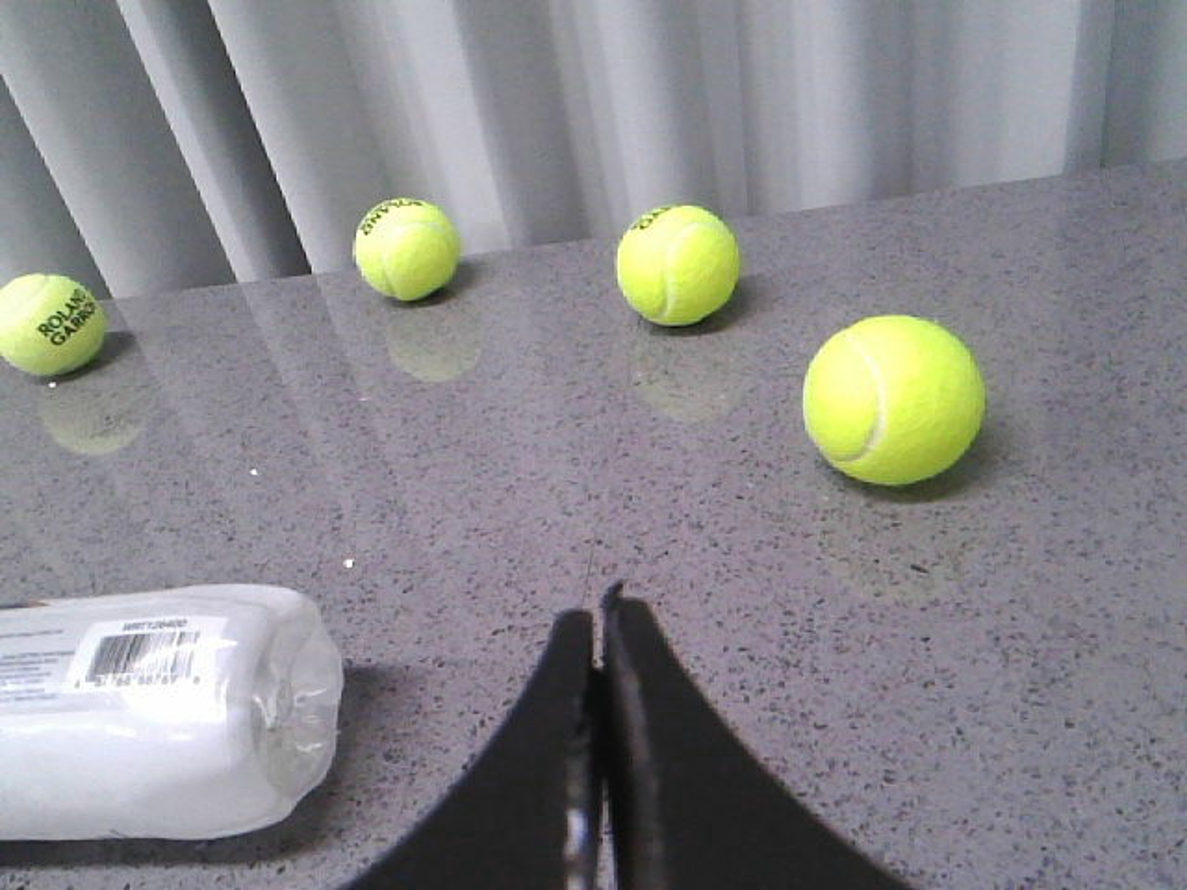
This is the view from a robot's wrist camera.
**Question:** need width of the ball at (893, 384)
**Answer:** Approx. 0.066 m.

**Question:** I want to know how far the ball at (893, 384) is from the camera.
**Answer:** Approx. 0.335 m.

